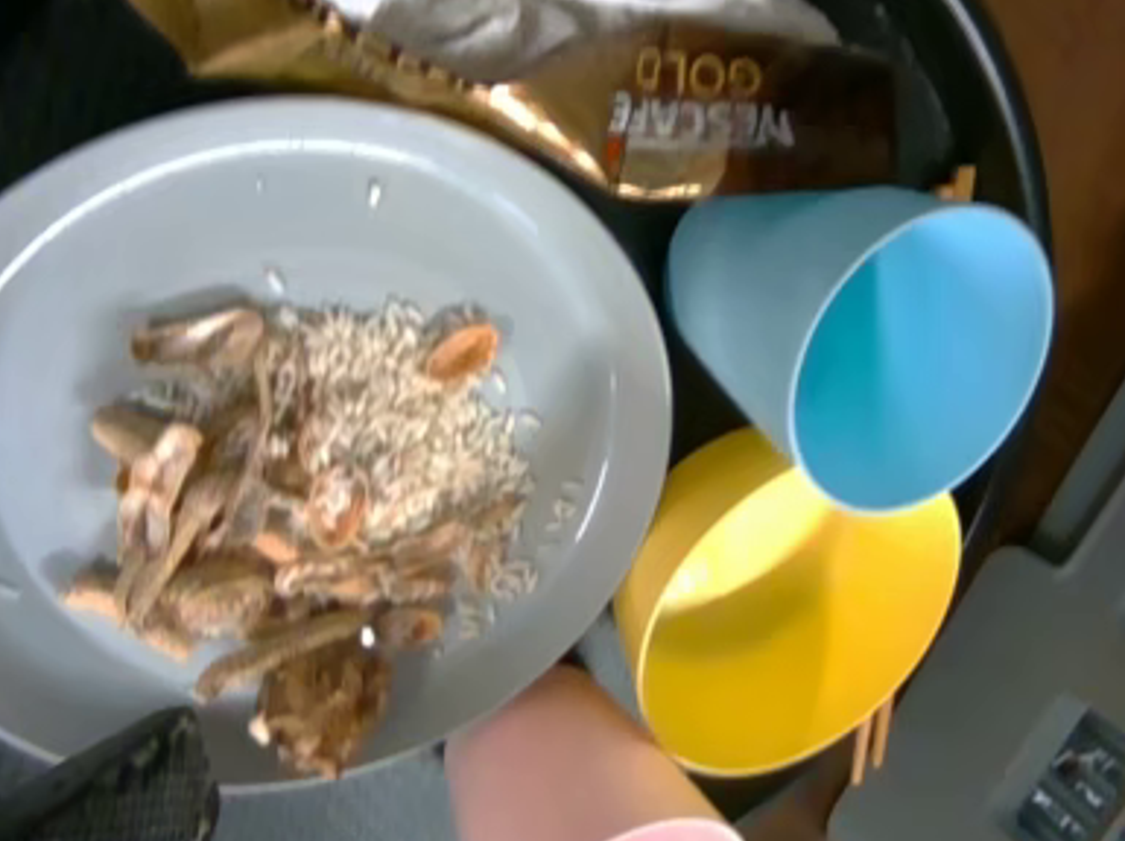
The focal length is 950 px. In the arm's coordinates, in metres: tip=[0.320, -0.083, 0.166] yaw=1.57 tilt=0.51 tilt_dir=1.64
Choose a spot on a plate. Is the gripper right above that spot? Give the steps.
Plate: at (311, 202)
Spot straight below the gripper: (341, 307)
Gap right in the picture ~ -0.004 m
Gap up in the picture ~ 0.026 m
Picture right, in the arm's axes = (cos(yaw), sin(yaw)) = (cos(1.57), sin(1.57)) = (0.001, 1.000)
Picture up, in the arm's axes = (-sin(yaw), cos(yaw)) = (-1.000, 0.001)
Move = gap right * picture right + gap up * picture up = -0.004 * (0.001, 1.000) + 0.026 * (-1.000, 0.001) = (-0.026, -0.004) m
Goal = tip + move = (0.320, -0.083) + (-0.026, -0.004) = (0.294, -0.087) m
Distance to move = sqrt((-0.026)**2 + (-0.004)**2) = 0.026 m
Lined up (within 0.02 m)? 0.026 >= 0.02, so no
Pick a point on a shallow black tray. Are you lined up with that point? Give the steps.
Shallow black tray: at (7, 65)
Spot straight below the gripper: (341, 307)
Gap right in the picture ~ -0.056 m
Gap up in the picture ~ 0.057 m
Picture right, in the arm's axes = (cos(yaw), sin(yaw)) = (cos(1.57), sin(1.57)) = (0.001, 1.000)
Picture up, in the arm's axes = (-sin(yaw), cos(yaw)) = (-1.000, 0.001)
Move = gap right * picture right + gap up * picture up = -0.056 * (0.001, 1.000) + 0.057 * (-1.000, 0.001) = (-0.057, -0.056) m
Goal = tip + move = (0.320, -0.083) + (-0.057, -0.056) = (0.263, -0.139) m
Distance to move = sqrt((-0.057)**2 + (-0.056)**2) = 0.080 m
Lined up (within 0.02 m)? 0.080 >= 0.02, so no
